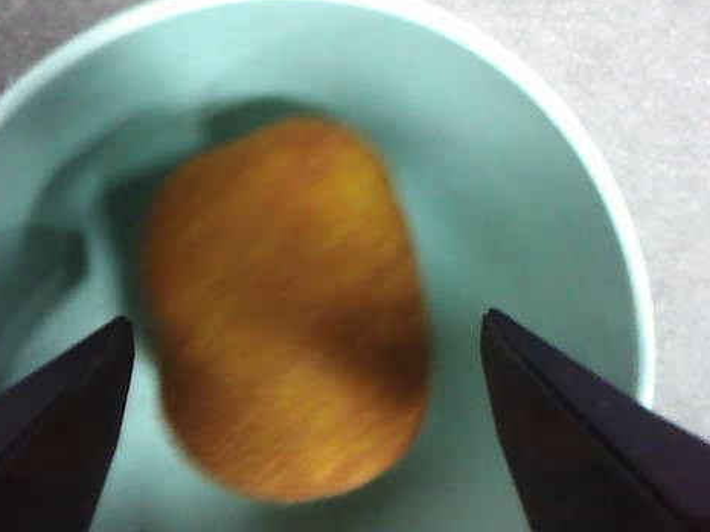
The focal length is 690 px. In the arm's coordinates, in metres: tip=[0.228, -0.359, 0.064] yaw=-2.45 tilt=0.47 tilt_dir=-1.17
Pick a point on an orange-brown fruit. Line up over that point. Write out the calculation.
Orange-brown fruit: pixel (282, 304)
Spot straight below the gripper: (315, 333)
Gap right in the picture ≈ -0.007 m
Gap up in the picture ≈ 0.006 m
Picture right, in the arm's axes = (cos(yaw), sin(yaw)) = (cos(-2.45), sin(-2.45)) = (-0.770, -0.638)
Picture up, in the arm's axes = (-sin(yaw), cos(yaw)) = (0.638, -0.770)
Move = gap right × picture right + gap up × picture up = -0.007 × (-0.770, -0.638) + 0.006 × (0.638, -0.770) = (0.009, 0.000) m
Goal = tip + move = (0.228, -0.359) + (0.009, 0.000) = (0.237, -0.359) m
Length of the move = √(0.009² + 0.000²) = 0.009 m
Lined up before the move (within 0.02 m)? 0.009 < 0.02, so yes
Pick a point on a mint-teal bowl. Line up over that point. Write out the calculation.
Mint-teal bowl: pixel (543, 150)
Spot straight below the gripper: (315, 333)
Gap right in the picture ≈ 0.040 m
Gap up in the picture ≈ 0.032 m
Picture right, in the arm's axes = (cos(yaw), sin(yaw)) = (cos(-2.45), sin(-2.45)) = (-0.770, -0.638)
Picture up, in the arm's axes = (-sin(yaw), cos(yaw)) = (0.638, -0.770)
Move = gap right × picture right + gap up × picture up = 0.040 × (-0.770, -0.638) + 0.032 × (0.638, -0.770) = (-0.010, -0.050) m
Goal = tip + move = (0.228, -0.359) + (-0.010, -0.050) = (0.218, -0.409) m
Length of the move = √((-0.010)² + (-0.050)²) = 0.051 m
Lined up before the move (within 0.02 m)? 0.051 ≥ 0.02, so no
